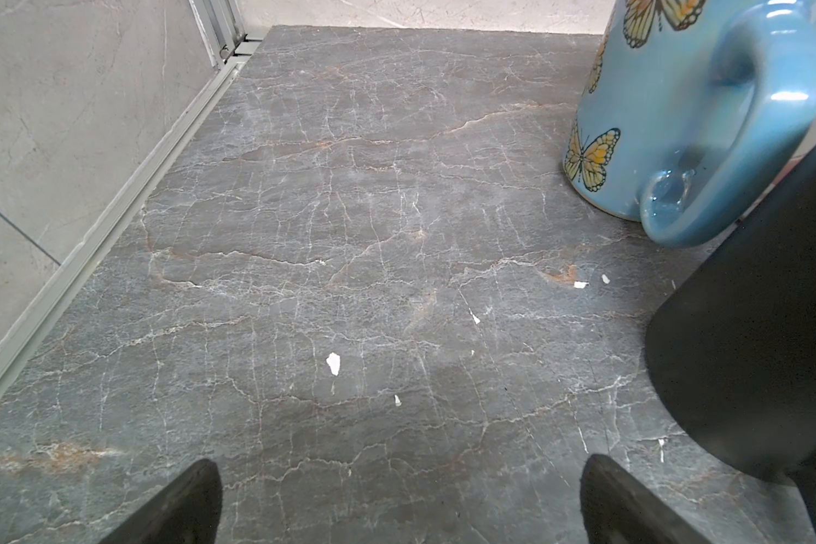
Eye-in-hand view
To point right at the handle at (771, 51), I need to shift 12 centimetres to the right and 9 centimetres up.
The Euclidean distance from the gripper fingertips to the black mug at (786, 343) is 12 centimetres.
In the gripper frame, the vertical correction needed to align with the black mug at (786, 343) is 2 centimetres up.
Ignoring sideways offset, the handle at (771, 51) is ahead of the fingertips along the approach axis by 7 centimetres.
